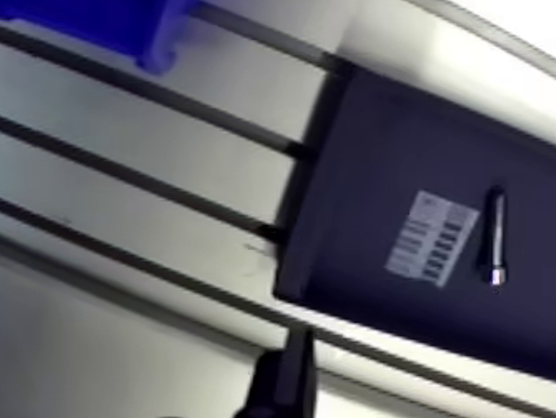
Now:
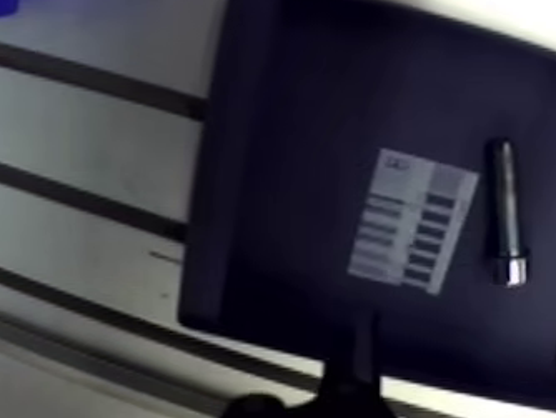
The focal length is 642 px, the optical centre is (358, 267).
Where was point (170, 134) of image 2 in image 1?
[272, 164]
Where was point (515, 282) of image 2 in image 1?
[496, 282]
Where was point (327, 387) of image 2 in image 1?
on the gripper
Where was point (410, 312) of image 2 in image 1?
[421, 297]
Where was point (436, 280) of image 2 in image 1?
[443, 277]
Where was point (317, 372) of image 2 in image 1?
[349, 335]
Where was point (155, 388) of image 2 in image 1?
[228, 343]
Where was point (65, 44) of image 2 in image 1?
[201, 90]
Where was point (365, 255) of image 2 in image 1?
[399, 258]
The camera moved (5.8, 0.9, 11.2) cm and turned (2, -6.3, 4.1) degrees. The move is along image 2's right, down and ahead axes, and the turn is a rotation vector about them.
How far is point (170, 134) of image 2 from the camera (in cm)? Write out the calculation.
In image 1: (272, 164)
Lens distortion: too large to triangulate
Depth: about 22.7 cm
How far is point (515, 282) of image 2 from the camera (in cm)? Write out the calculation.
In image 1: (496, 282)
Lens distortion: small
With the camera's turn undone = (496, 282) rotated by (-2, 6.3, -4.1) degrees = (574, 292)
Parallax in x = 574 - 515 = 59 px
Pixels from centre = 574 - 358 = 216 px
Depth = (focal length * move right - pixels from centre * move ahead) / parallax = (642 * 5.8 - 216 * 11.2) / 59 = (3723.6 - 2419.2) / 59 = 1304.4 / 59 = 22.1 cm
